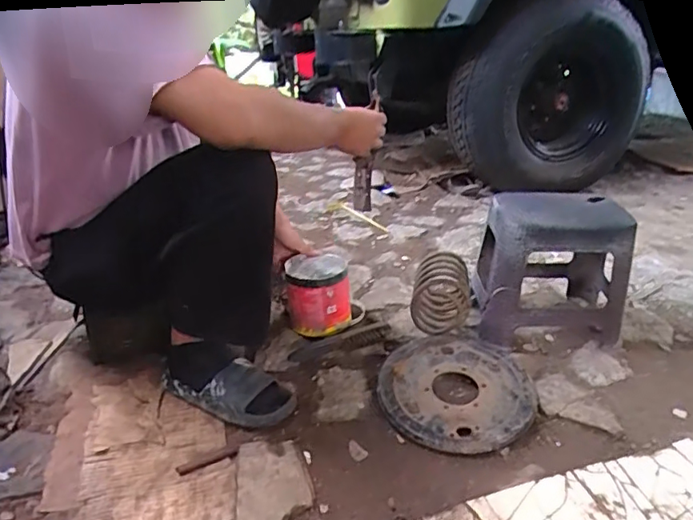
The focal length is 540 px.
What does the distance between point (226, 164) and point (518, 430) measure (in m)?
0.683

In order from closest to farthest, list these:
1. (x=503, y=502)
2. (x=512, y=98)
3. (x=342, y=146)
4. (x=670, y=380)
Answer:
(x=503, y=502)
(x=342, y=146)
(x=670, y=380)
(x=512, y=98)

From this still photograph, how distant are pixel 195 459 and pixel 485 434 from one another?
1.692 feet

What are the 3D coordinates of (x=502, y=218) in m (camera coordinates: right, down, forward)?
(0.338, -0.091, 1.180)

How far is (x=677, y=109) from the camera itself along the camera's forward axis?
121.3 cm

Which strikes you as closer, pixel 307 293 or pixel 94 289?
pixel 94 289

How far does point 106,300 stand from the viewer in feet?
3.387

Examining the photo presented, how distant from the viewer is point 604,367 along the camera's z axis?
1.132 metres

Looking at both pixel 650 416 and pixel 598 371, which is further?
pixel 598 371

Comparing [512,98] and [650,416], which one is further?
[512,98]

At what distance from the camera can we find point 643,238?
5.613 ft

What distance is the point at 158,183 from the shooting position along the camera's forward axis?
910 mm

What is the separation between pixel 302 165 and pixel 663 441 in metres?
1.771

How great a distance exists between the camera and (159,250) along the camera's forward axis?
0.914 metres

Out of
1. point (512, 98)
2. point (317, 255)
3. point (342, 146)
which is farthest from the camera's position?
point (512, 98)

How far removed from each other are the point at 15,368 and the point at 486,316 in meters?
1.046

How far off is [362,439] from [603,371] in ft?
1.711

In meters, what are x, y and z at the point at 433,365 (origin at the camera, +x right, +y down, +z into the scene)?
(0.182, 0.221, 1.140)

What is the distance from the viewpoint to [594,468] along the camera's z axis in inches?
36.45

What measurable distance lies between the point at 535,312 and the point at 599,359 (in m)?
0.166

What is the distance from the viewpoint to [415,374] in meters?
1.124

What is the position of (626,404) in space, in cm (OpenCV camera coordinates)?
(53.4, 27.5, 103.3)

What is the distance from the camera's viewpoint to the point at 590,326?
127.6cm
